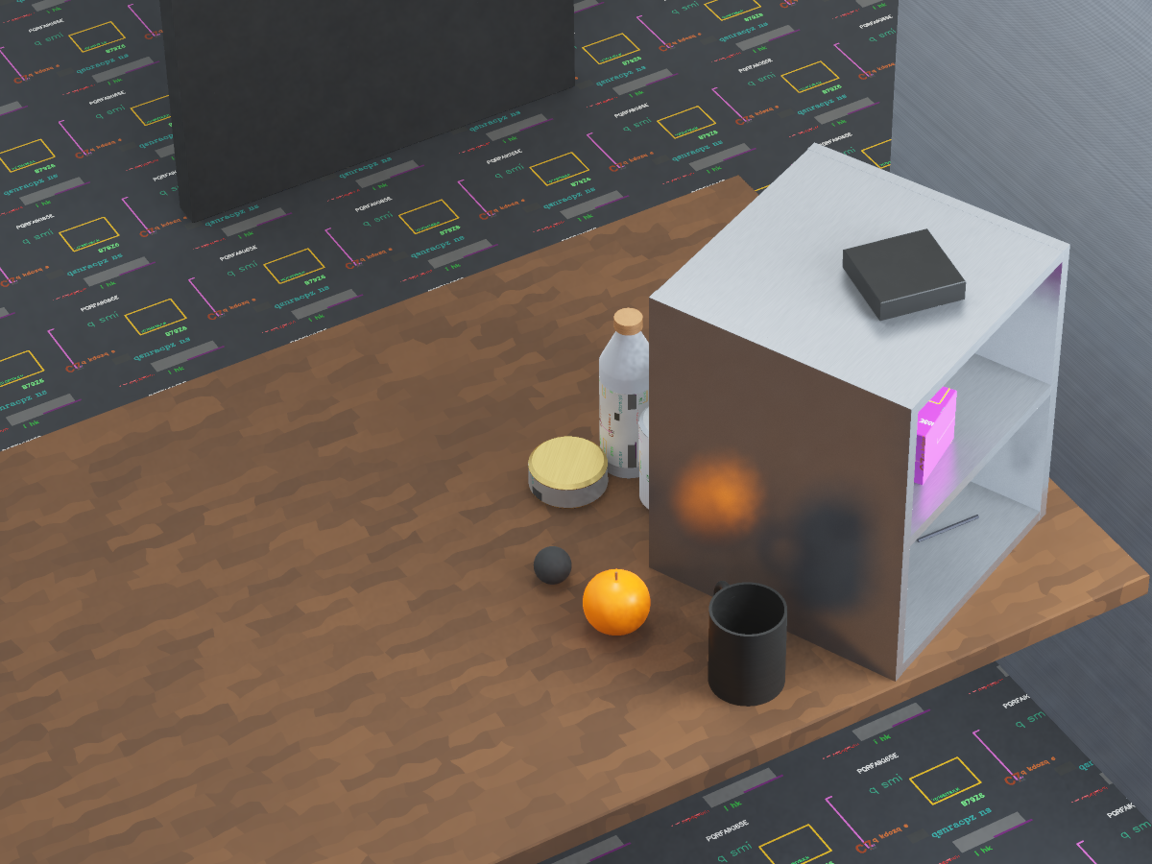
Question: What's the straight distance from the box located at <903, 275> over to the bottle located at <623, 393>? Report lengths in metres.
Answer: ~0.41 m

Question: What distance is the mug located at <747, 643> from the camera at? Report lengths in metres.
Answer: ~3.90 m

Question: What's the camera depth reading for the box located at <903, 275>? Report lengths in metres.
Answer: ~3.86 m

Question: Depth reading at the bottle located at <623, 393>? Report lengths in metres.
Answer: ~4.14 m

Question: The spot at pixel <1001, 221> closer than the spot at pixel <1008, 667>? Answer yes or no.
Answer: Yes

Question: Depth check: which is nearer the camera, the spot at pixel <564, 232> or the spot at pixel <658, 488>?
Answer: The spot at pixel <658, 488>

